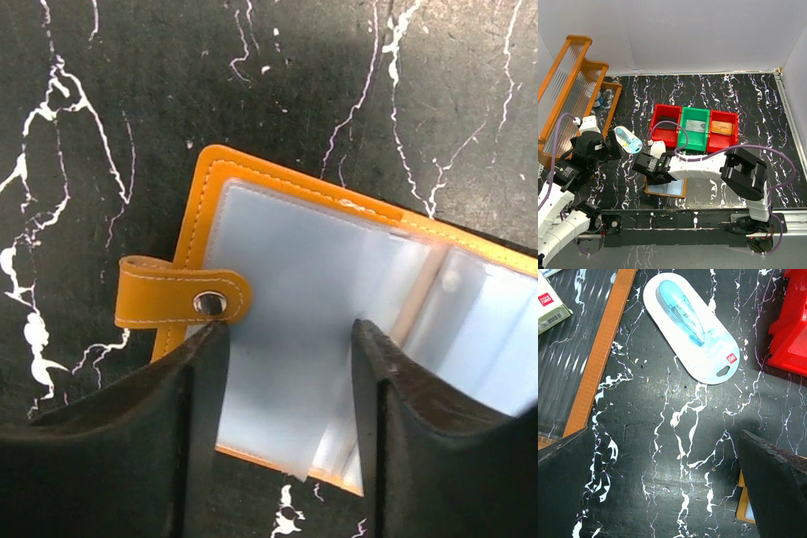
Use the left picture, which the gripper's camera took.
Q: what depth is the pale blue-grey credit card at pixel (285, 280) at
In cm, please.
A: 15 centimetres.
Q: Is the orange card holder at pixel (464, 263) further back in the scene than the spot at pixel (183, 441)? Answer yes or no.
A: Yes.
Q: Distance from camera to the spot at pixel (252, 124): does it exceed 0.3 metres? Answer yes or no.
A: No.
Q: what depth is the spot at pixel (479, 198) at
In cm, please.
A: 13 centimetres.
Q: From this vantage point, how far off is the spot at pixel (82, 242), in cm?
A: 16 centimetres.
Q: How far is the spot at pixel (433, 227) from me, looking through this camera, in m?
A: 0.13 metres.
